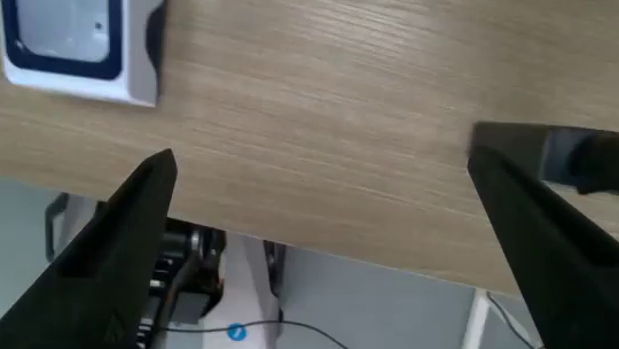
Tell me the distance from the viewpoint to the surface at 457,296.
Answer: ~112.5cm
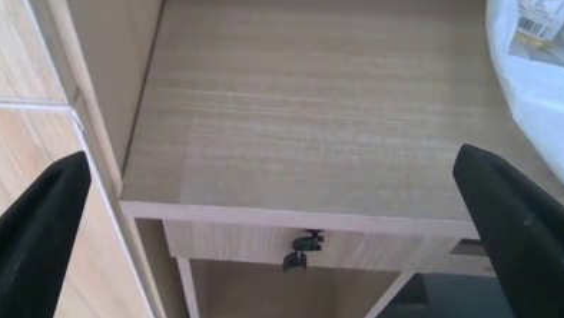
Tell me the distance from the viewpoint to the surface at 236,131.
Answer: ~43.7cm
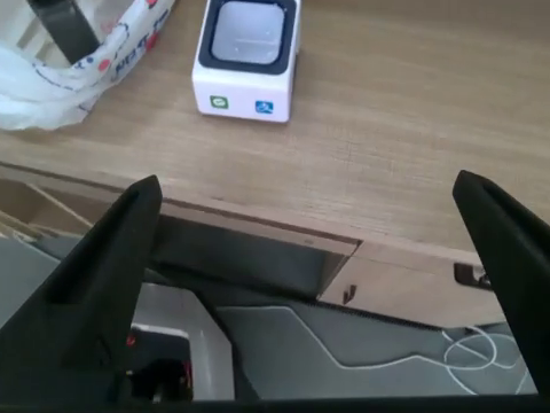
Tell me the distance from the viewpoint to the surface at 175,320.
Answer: ~83.9cm
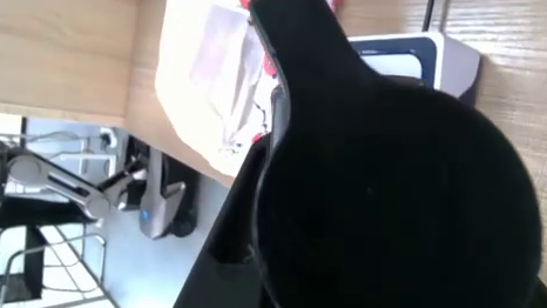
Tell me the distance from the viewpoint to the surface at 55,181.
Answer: ~161.1cm
